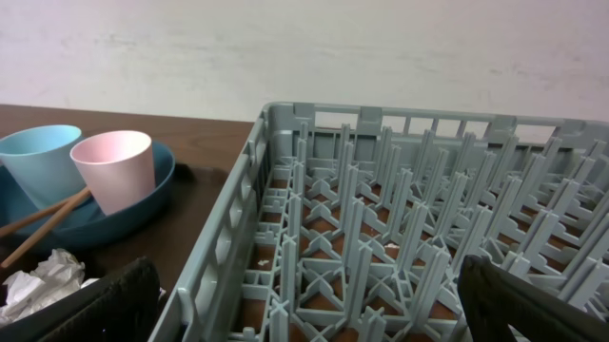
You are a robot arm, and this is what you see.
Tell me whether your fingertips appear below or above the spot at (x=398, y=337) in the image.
above
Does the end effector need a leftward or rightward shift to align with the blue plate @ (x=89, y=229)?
left
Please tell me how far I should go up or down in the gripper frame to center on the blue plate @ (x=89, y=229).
3.9 inches down
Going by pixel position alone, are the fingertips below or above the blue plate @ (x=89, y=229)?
below
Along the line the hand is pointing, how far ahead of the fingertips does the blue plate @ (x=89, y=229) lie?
approximately 6.4 inches
